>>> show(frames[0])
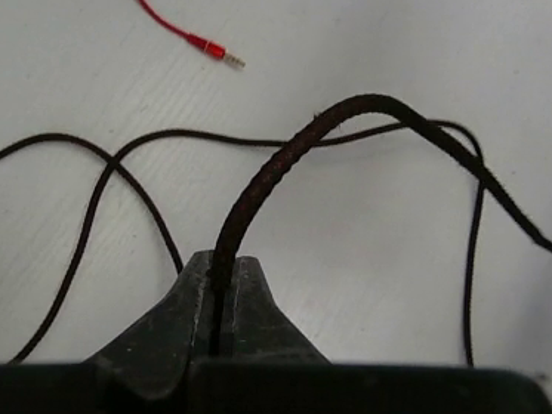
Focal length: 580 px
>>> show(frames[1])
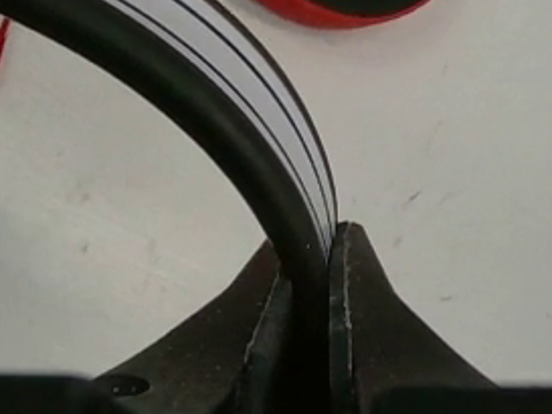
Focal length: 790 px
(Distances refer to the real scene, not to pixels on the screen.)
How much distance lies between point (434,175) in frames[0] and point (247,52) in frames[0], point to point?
0.146 m.
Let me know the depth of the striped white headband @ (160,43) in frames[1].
0.099 m.
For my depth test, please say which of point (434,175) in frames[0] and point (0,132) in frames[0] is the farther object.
Point (434,175) in frames[0].
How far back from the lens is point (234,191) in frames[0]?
0.349 m.
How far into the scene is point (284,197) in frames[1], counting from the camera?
0.107 m.
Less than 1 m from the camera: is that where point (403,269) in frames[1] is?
Yes.
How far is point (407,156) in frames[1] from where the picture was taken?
0.439 m.
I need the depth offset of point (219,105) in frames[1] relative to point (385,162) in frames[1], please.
-0.331 m.
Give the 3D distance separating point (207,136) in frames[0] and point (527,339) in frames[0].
0.250 m.
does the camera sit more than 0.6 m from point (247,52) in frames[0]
No.
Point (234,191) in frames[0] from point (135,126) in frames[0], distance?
0.070 m.
